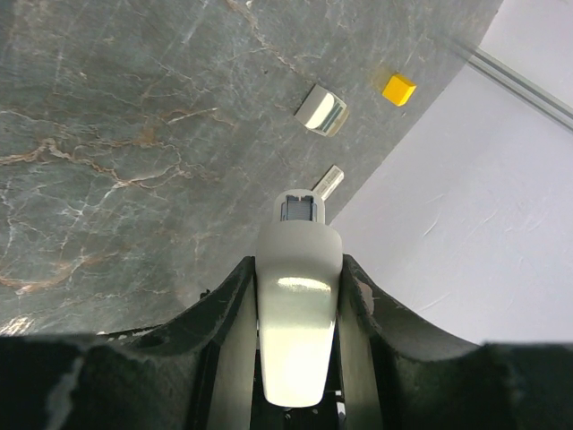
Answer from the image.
In this image, the depth of the stapler at x=299, y=296 is roughly 5.0 inches.
Measured from the camera, the farther of the spot at pixel x=9, y=210 and the spot at pixel x=451, y=162 is the spot at pixel x=451, y=162.
The distance of the stapler at x=299, y=296 from the spot at pixel x=97, y=159 is about 4.2 inches.
